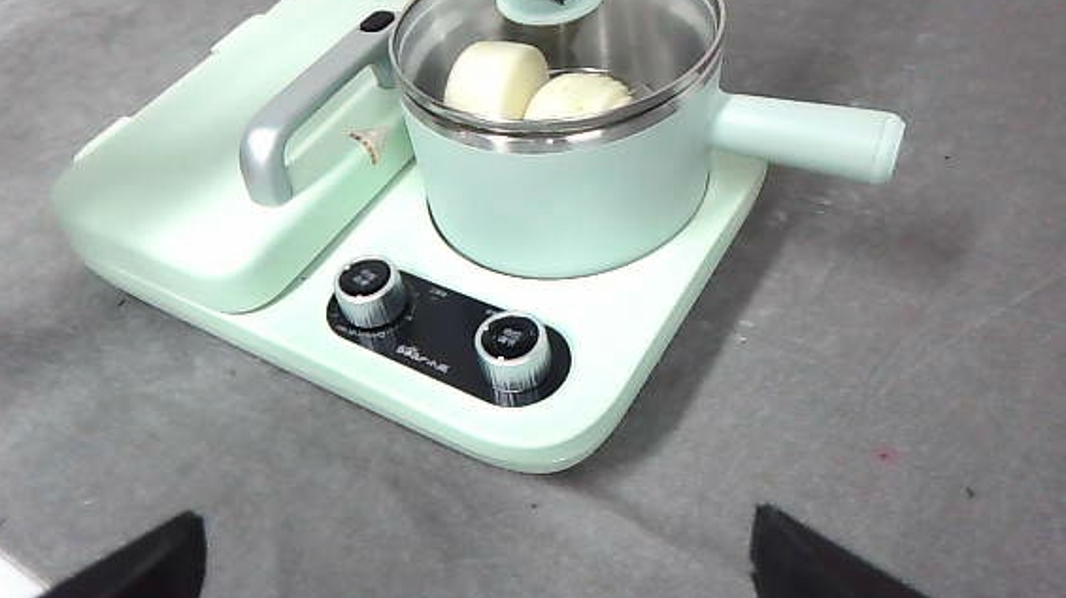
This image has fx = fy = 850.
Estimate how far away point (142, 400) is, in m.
0.491
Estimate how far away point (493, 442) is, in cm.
37.3
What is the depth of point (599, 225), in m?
0.396
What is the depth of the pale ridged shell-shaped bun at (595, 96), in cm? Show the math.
True span ≈ 4.7 cm
Edges: (534, 96), (631, 96)
Apparent span = 631 − 534 = 97 px
Depth = focal length × true span ÷ apparent span = 850 × 4.7 ÷ 97 = 41.2 cm
